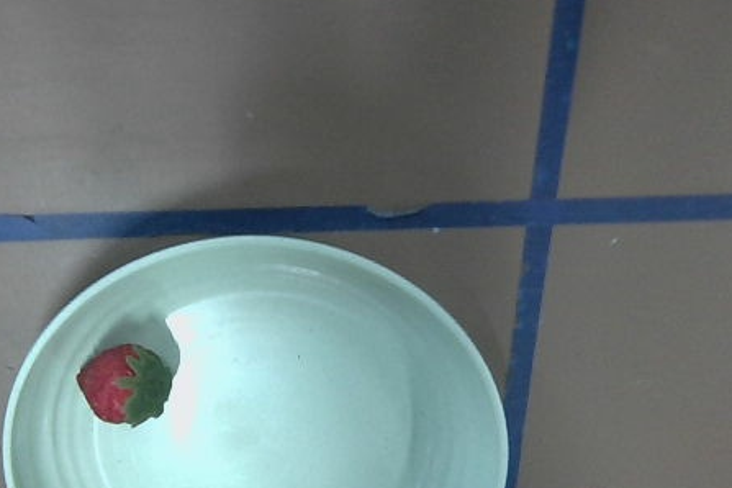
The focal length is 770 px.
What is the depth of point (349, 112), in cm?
26.6
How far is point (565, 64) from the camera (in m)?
0.26
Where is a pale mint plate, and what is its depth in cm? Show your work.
Location: (333, 411)
Opposite edges: (4, 447), (506, 447)
Size in the image = 506 - 4 = 502 px
Real size: about 19.4 cm
Distance = focal length * real size / size in the image = 770 * 19.4 / 502 = 29.8 cm
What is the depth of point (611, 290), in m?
0.30
